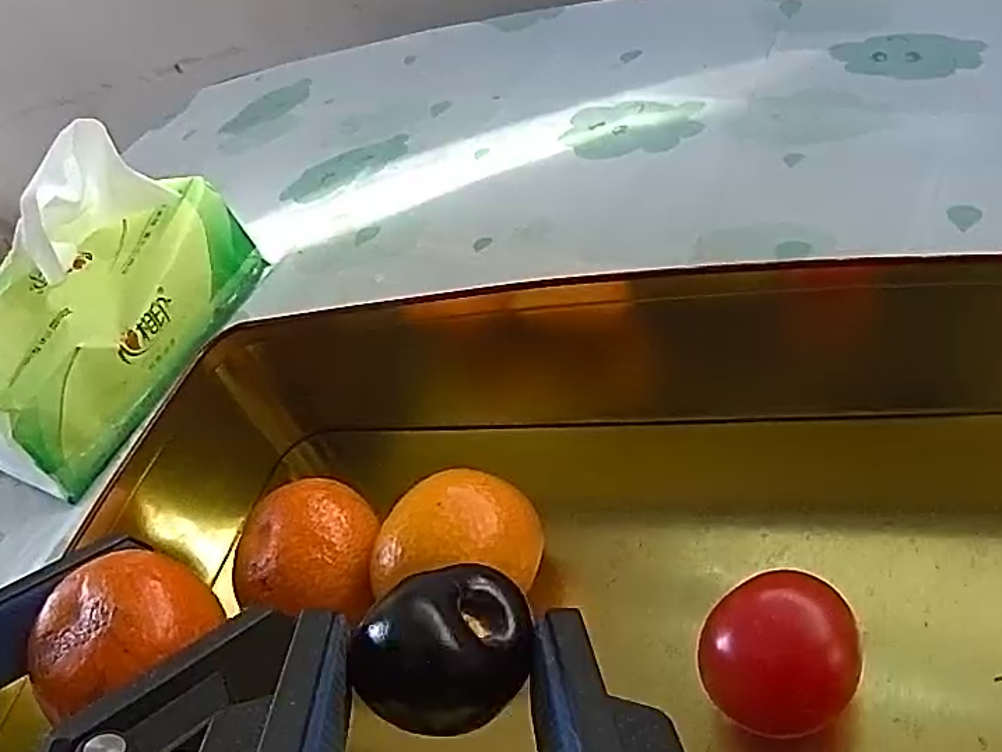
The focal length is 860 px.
**Which way, rightward or leftward in the camera's view, must the red tomato at [777, 654] be slid to knock into the dark plum?**
Leftward.

**To crop this photo so the dark plum stays in but the red tomato at [777, 654] is cut off, which side should I trim from, right or left?**
Right.

